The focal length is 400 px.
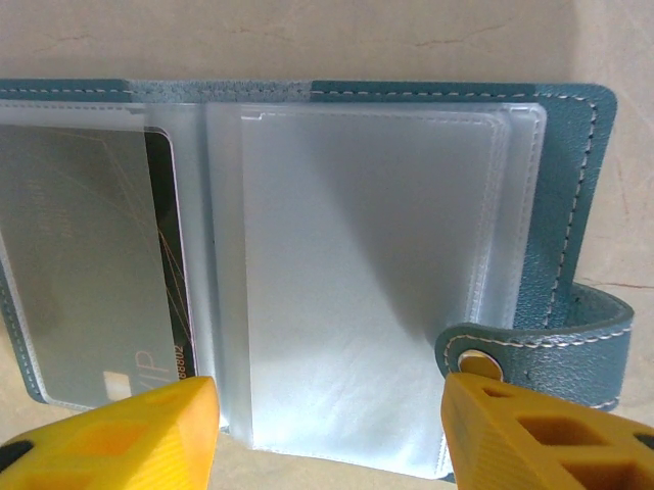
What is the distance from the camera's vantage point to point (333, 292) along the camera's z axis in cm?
9.7

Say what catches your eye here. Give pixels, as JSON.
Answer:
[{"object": "unfilled clear pocket", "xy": [369, 276]}]

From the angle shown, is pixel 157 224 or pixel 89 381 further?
pixel 89 381

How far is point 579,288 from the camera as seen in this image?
0.293 feet

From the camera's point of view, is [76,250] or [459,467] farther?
[76,250]

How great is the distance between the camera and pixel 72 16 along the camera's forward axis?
0.094 m

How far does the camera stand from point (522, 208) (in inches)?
3.20

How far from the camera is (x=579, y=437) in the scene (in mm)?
67

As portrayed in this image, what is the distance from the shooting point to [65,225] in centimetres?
10.2

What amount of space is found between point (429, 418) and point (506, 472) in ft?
0.136

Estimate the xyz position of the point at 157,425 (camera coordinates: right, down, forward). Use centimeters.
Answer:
(-2.9, 3.1, 6.9)

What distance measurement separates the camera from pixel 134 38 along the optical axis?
0.305ft

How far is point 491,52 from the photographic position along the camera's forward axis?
0.262 ft

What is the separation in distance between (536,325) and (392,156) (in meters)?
0.050

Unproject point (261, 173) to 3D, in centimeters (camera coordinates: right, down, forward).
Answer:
(-1.4, -1.6, 9.0)

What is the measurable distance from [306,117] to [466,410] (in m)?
0.068
